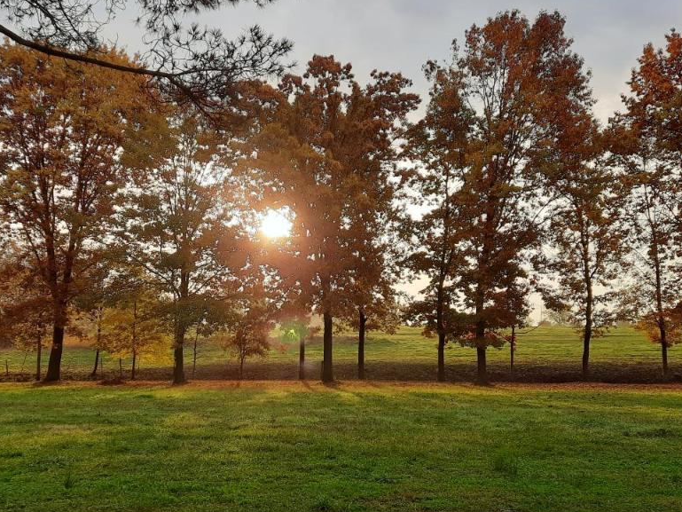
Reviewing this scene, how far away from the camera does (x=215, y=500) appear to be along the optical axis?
638 cm

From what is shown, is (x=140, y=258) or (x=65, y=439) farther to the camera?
(x=140, y=258)

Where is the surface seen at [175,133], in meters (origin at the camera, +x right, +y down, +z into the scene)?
(-7.41, -5.39, 23.18)

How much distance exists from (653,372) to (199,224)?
26.1 meters

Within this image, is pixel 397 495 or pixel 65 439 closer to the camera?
pixel 397 495

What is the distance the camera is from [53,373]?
77.9ft

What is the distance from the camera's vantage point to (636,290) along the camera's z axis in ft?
95.4

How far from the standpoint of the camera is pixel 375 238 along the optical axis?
81.9ft

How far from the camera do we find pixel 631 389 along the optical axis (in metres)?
22.4

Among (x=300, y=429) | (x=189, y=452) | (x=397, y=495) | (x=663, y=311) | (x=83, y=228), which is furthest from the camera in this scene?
(x=663, y=311)

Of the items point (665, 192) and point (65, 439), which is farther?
point (665, 192)

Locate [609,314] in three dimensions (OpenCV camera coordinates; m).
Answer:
(13.99, 3.15, 29.55)

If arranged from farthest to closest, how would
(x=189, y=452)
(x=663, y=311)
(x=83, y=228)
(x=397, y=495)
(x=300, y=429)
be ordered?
(x=663, y=311) → (x=83, y=228) → (x=300, y=429) → (x=189, y=452) → (x=397, y=495)

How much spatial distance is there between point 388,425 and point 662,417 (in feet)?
23.3

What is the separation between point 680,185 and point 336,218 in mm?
15538

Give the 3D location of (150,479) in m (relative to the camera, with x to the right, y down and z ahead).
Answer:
(-2.72, 3.18, 7.19)

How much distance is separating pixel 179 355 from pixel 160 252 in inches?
204

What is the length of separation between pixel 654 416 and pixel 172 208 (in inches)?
754

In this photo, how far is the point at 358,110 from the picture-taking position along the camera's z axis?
24.2 metres

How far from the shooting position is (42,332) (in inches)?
932

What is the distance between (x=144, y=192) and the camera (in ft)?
76.3

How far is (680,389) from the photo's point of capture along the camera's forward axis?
22645 mm

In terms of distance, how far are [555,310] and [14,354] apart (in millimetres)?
41661
